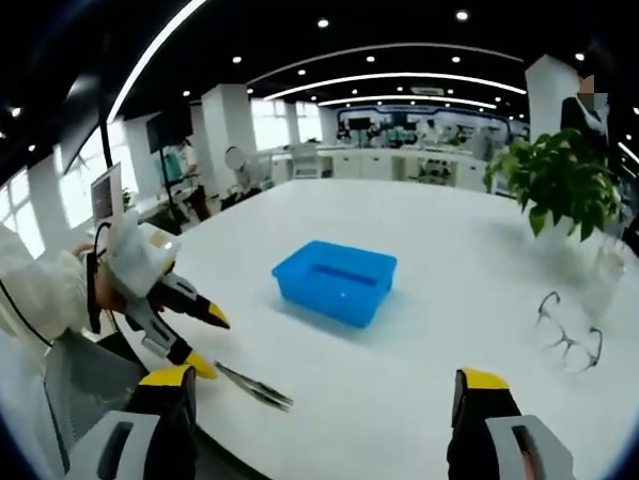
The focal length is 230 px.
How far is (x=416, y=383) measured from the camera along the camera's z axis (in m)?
0.198

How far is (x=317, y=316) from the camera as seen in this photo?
31.7cm

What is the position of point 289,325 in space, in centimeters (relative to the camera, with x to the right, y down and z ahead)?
(-4.4, 12.2, 30.6)

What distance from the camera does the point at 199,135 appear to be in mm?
4041

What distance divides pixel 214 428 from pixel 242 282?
0.928 feet

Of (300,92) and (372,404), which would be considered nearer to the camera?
(372,404)

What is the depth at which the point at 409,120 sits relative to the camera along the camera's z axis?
479.1cm

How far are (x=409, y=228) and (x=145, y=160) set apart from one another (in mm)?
4834

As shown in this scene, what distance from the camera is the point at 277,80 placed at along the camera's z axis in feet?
13.744

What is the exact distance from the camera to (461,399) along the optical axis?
0.209 feet

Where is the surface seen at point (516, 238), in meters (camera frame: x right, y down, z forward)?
(0.542, -0.020, 0.449)

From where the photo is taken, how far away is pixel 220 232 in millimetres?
687

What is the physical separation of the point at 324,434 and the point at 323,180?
1.176m

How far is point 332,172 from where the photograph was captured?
3.167m

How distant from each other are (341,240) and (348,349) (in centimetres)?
30.8

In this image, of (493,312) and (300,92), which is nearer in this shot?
(493,312)

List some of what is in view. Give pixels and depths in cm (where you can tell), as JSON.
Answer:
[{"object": "potted plant", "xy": [561, 181]}, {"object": "blue container", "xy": [333, 280], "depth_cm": 38.7}]

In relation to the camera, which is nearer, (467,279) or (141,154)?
(467,279)
